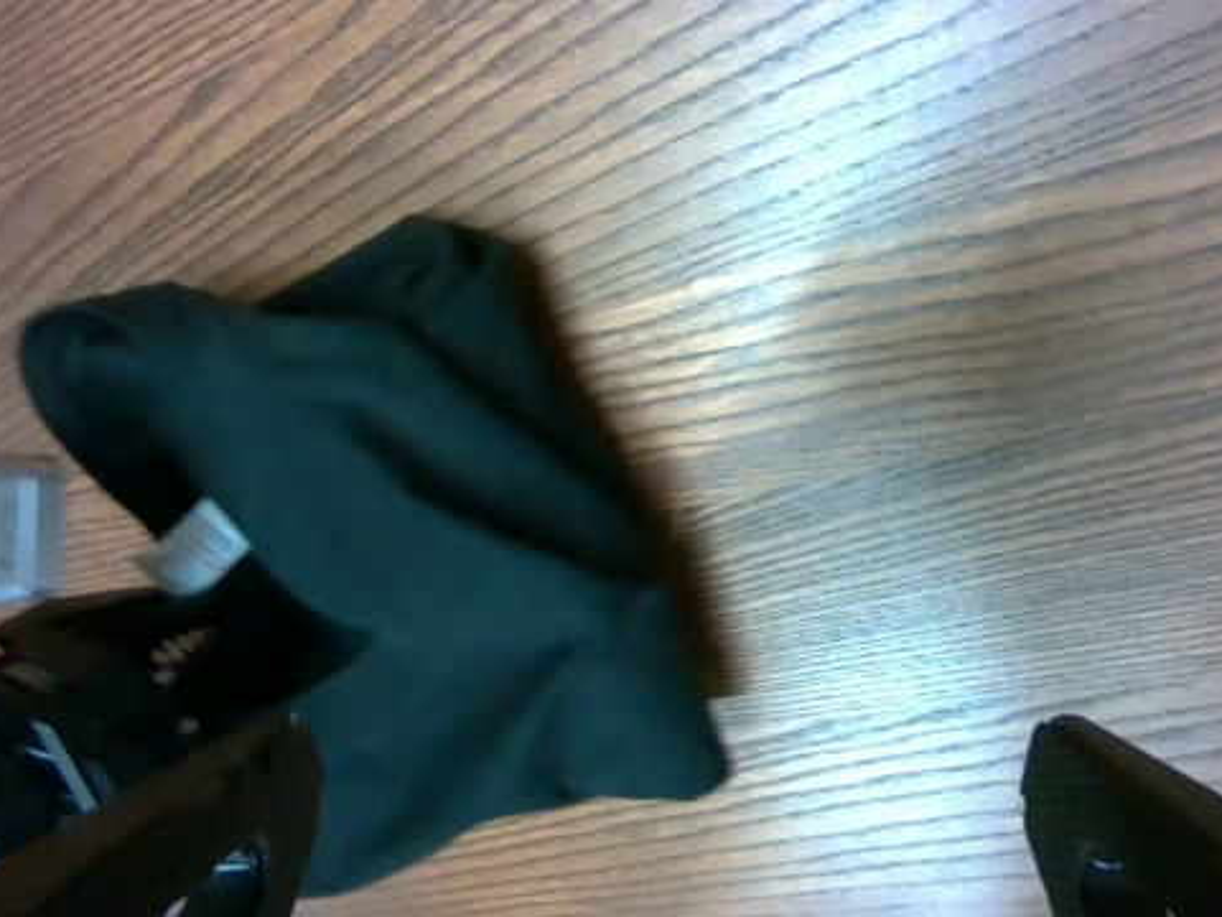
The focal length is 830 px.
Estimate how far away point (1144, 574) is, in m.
0.251
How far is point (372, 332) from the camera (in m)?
0.256
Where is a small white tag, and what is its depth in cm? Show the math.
Location: (194, 556)
Endpoints: (160, 584), (231, 522)
Span in the image = sqrt((231 - 160)^2 + (584 - 522)^2) = 94 px
True span ≈ 3.2 cm
Distance from the camera = focal length * true span / span in the image = 830 * 3.2 / 94 = 28.3 cm
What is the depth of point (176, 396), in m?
0.262
